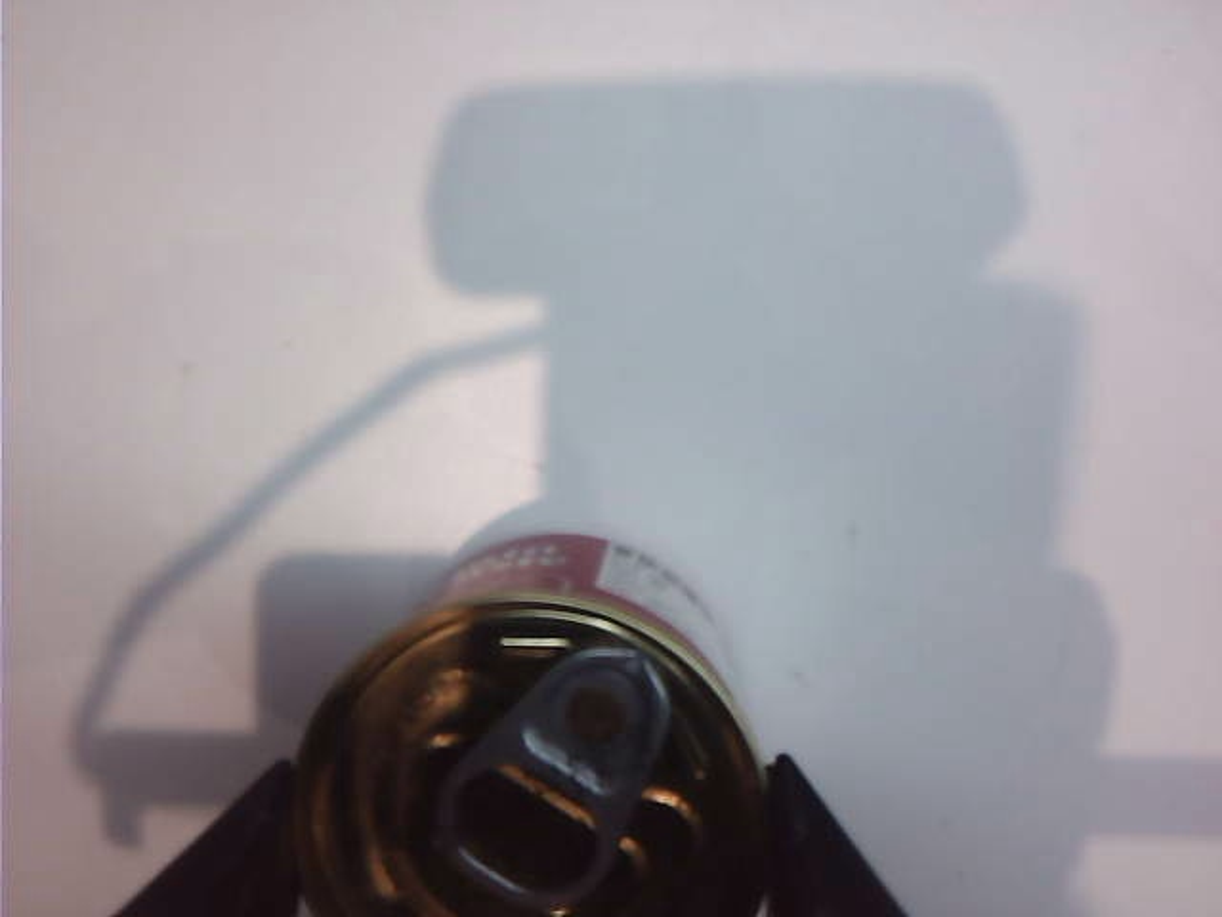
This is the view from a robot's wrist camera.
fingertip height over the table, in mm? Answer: 38 mm.
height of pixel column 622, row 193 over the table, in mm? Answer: 0 mm.
